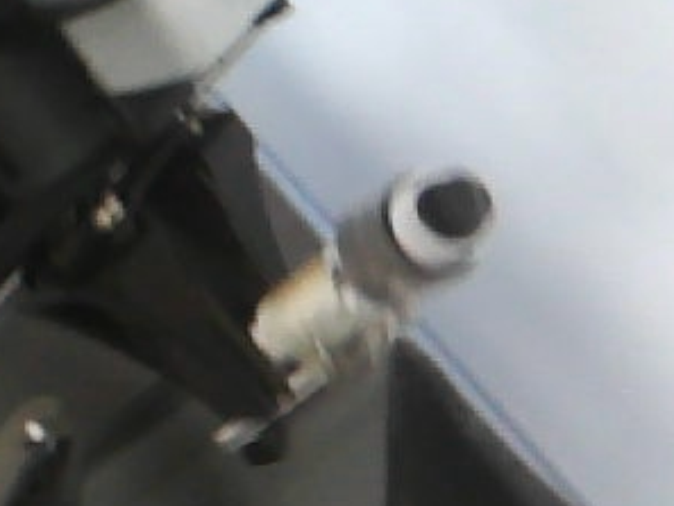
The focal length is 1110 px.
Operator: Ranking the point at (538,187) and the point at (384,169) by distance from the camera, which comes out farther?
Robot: The point at (384,169)
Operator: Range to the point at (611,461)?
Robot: Approx. 489 mm
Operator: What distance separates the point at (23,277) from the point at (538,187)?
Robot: Approx. 275 mm
